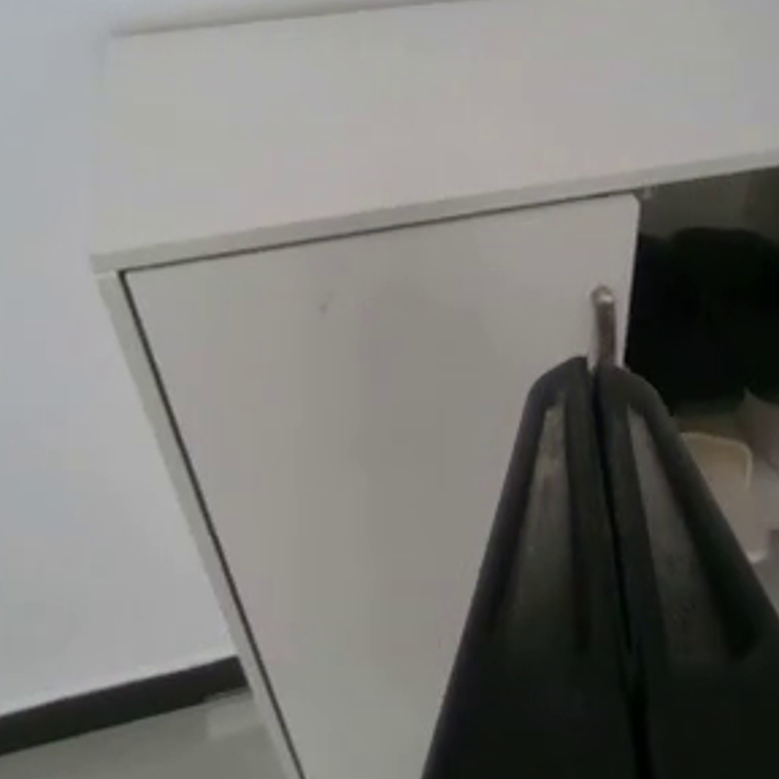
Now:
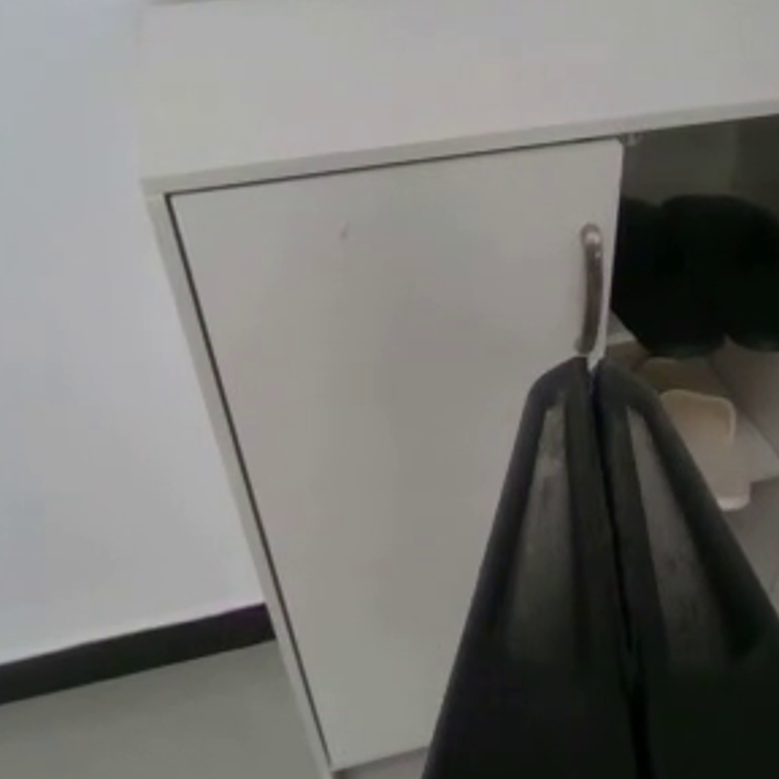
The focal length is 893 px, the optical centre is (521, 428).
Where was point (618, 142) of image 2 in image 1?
[633, 195]
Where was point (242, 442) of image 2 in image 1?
[216, 527]
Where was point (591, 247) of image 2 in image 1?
[602, 307]
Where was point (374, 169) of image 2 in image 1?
[359, 233]
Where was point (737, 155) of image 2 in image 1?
[752, 182]
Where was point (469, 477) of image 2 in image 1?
[469, 550]
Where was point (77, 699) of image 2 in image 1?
[57, 754]
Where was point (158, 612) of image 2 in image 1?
[142, 664]
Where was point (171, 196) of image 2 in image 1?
[126, 272]
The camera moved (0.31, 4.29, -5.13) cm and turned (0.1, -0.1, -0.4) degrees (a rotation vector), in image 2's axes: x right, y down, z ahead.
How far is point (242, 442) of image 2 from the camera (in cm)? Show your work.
Match in image 1: (216, 527)
Lens distortion: small
With the camera's turn undone = (216, 527) rotated by (-0.1, 0.1, 0.4) degrees = (217, 526)
Disparity in y = 526 − 442 = 84 px
Pixels from centre = 526 − 428 = 98 px
Depth = (focal length × move down − pixels from centre × move ahead) ÷ disparity = (893 × 4.29 − 98 × (-5.13)) ÷ 84 = (3830.97 − (-502.74)) ÷ 84 = 4333.71 ÷ 84 = 51.6 cm
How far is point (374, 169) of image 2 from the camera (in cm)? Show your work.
Match in image 1: (359, 233)
Lens distortion: small
With the camera's turn undone = (359, 233) rotated by (-0.1, 0.1, 0.4) degrees = (362, 234)
Disparity in y = 234 − 169 = 65 px
Pixels from centre = 234 − 428 = -194 px
Depth = (focal length × move down − pixels from centre × move ahead) ÷ disparity = (893 × 4.29 − (-194) × (-5.13)) ÷ 65 = (3830.97 − 995.22) ÷ 65 = 2835.75 ÷ 65 = 43.6 cm
